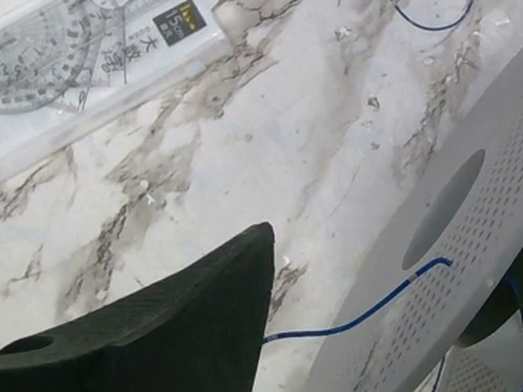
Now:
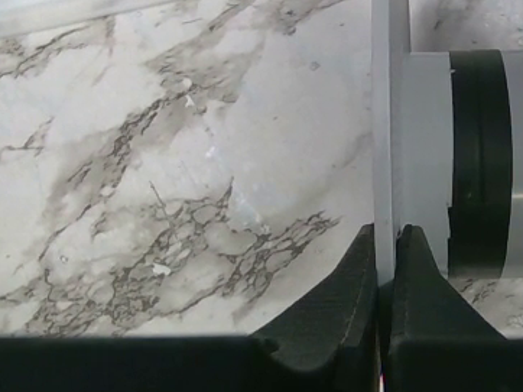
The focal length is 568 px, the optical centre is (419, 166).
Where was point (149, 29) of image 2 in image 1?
[102, 148]
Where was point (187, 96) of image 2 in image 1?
[147, 195]
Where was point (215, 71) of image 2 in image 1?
[166, 167]
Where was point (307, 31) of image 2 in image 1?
[233, 110]
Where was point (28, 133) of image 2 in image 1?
[25, 264]
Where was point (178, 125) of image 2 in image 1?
[146, 222]
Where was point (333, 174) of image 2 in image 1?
[289, 228]
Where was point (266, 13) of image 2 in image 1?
[195, 105]
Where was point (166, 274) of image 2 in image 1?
hidden
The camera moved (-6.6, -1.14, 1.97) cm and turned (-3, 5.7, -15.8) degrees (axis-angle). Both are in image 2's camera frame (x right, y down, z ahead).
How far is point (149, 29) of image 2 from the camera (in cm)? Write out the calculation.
In image 1: (102, 148)
Lens distortion: small
Corrected for the turn = (102, 148) rotated by (3, -5.7, 15.8) degrees = (44, 16)
Disparity in x = 44 - 149 = -105 px
Pixels from centre = 44 - 419 = -375 px
Depth = (focal length × move right - pixels from centre × move ahead) / disparity = (568 × (-6.6) - (-375) × 1.97) / (-105) = (-3748.8 - (-738.75)) / (-105) = -3010.05 / (-105) = 28.7 cm
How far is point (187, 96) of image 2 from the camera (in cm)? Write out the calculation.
In image 1: (147, 195)
Lens distortion: small
Corrected for the turn = (147, 195) rotated by (3, -5.7, 15.8) degrees = (81, 79)
Disparity in x = 81 - 187 = -106 px
Pixels from centre = 81 - 419 = -338 px
Depth = (focal length × move right - pixels from centre × move ahead) / disparity = (568 × (-6.6) - (-338) × 1.97) / (-106) = (-3748.8 - (-665.86)) / (-106) = -3082.94 / (-106) = 29.1 cm
